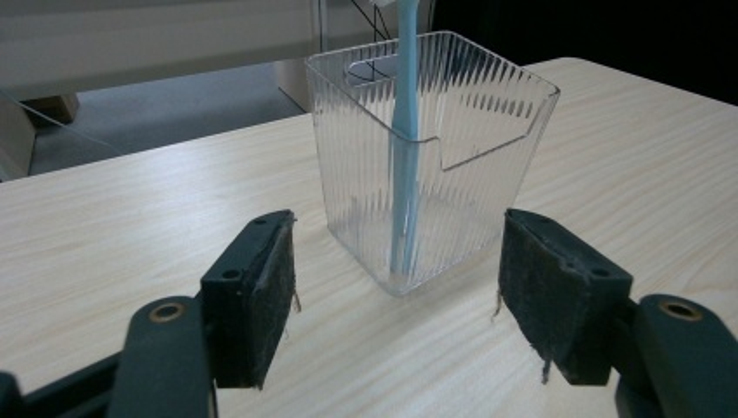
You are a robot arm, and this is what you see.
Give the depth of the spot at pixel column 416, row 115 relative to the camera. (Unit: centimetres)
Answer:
15.5 centimetres
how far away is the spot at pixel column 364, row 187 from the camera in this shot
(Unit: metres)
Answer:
0.198 metres
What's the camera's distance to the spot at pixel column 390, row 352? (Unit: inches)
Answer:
7.7 inches
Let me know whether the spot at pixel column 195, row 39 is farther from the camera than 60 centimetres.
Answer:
Yes
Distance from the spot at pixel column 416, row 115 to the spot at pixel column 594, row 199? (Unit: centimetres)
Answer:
22.2 centimetres
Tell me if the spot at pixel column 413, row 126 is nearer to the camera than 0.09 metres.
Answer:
No
